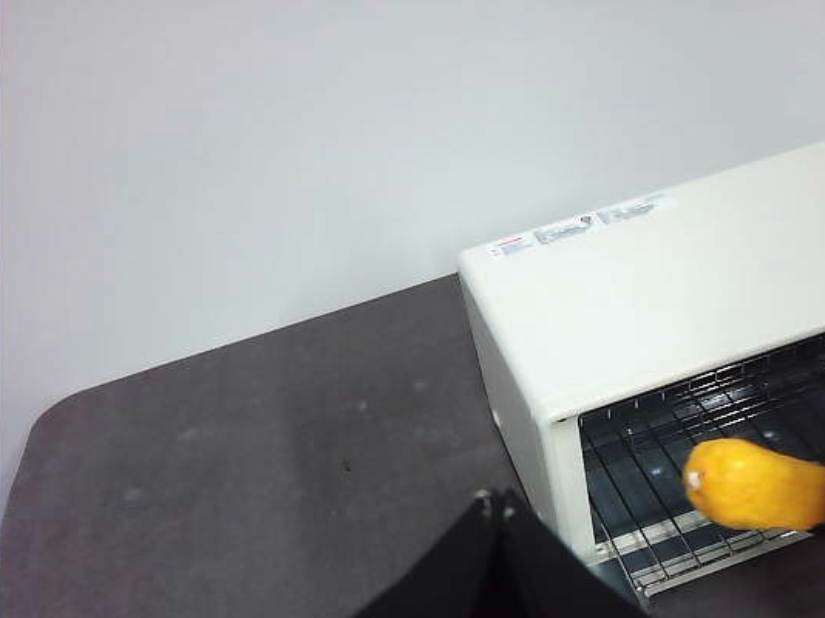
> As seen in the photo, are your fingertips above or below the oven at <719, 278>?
Below.
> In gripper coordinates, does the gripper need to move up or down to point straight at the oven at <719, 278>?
Down.
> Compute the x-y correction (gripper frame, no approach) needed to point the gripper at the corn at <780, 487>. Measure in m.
Right 0.114 meters / down 0.074 meters.
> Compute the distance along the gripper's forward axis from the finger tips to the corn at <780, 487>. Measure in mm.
148 millimeters.
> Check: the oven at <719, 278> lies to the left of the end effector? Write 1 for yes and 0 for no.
0
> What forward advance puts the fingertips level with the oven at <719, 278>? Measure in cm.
34.1 centimeters.
